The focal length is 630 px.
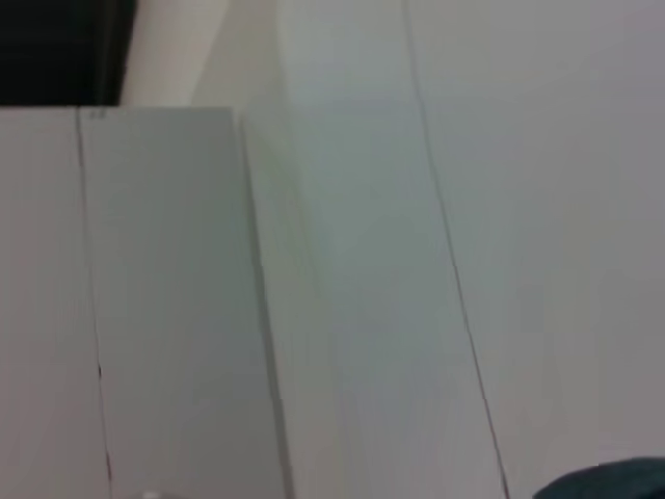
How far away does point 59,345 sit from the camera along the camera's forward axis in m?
1.165

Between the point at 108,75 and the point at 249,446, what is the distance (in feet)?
5.929

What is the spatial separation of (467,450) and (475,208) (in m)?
0.273

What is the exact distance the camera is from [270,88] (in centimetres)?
117.1

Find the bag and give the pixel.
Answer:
(608, 484)

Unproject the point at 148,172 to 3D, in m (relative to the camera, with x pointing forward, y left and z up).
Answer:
(1.289, 0.390, 0.162)

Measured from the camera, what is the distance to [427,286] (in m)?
0.751

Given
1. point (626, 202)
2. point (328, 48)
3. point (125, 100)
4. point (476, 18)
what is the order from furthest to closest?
point (125, 100) → point (328, 48) → point (476, 18) → point (626, 202)

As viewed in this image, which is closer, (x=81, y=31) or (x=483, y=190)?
(x=483, y=190)

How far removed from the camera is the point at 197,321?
4.098ft

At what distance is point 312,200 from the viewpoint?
1.017m

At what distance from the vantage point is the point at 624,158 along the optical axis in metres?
0.501

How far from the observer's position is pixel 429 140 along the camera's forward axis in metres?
0.722

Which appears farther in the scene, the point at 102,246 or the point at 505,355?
the point at 102,246

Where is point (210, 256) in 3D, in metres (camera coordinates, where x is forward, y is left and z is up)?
(1.285, 0.264, -0.009)

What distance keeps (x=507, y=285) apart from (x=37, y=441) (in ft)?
2.962

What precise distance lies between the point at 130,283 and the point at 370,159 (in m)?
0.619

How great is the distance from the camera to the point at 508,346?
25.02 inches
